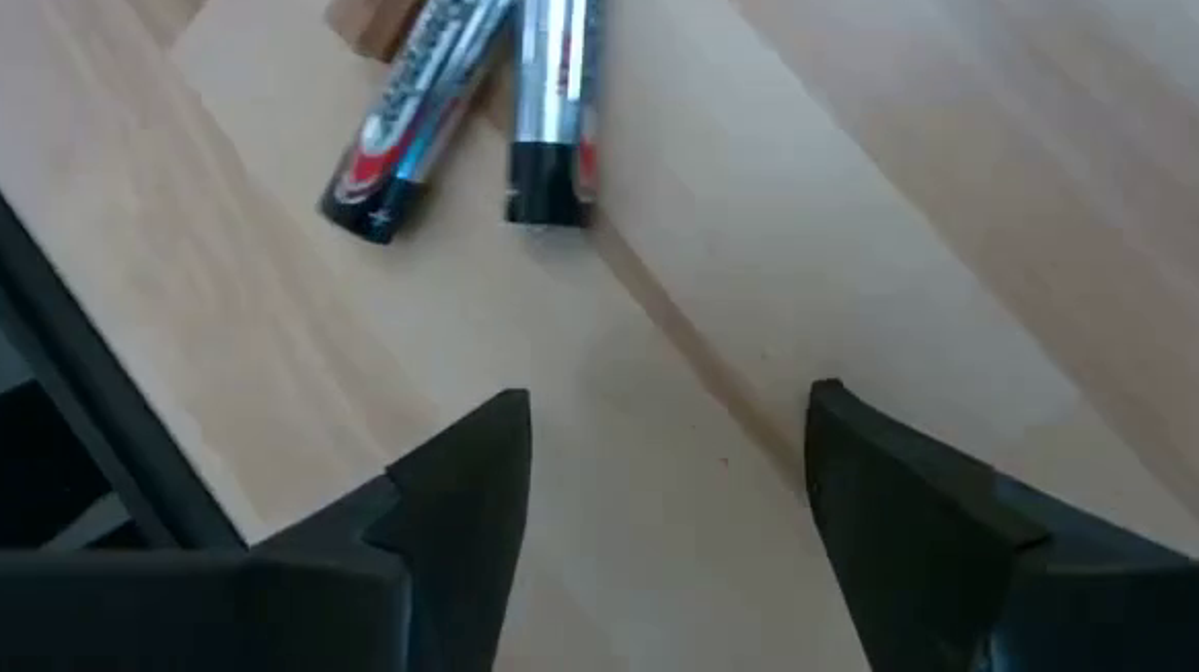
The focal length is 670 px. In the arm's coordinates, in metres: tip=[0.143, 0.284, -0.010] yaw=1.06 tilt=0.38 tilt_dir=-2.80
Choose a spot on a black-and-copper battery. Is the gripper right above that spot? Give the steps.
Black-and-copper battery: at (443, 62)
Spot straight below the gripper: (669, 424)
Gap right in the picture ≈ -0.034 m
Gap up in the picture ≈ 0.057 m
Picture right, in the arm's axes = (cos(yaw), sin(yaw)) = (cos(1.06), sin(1.06)) = (0.489, 0.872)
Picture up, in the arm's axes = (-sin(yaw), cos(yaw)) = (-0.872, 0.489)
Move = gap right * picture right + gap up * picture up = -0.034 * (0.489, 0.872) + 0.057 * (-0.872, 0.489) = (-0.066, -0.002) m
Goal = tip + move = (0.143, 0.284) + (-0.066, -0.002) = (0.077, 0.282) m
Distance to move = sqrt((-0.066)^2 + (-0.002)^2) = 0.066 m
Lined up (within 0.02 m)? 0.066 >= 0.02, so no
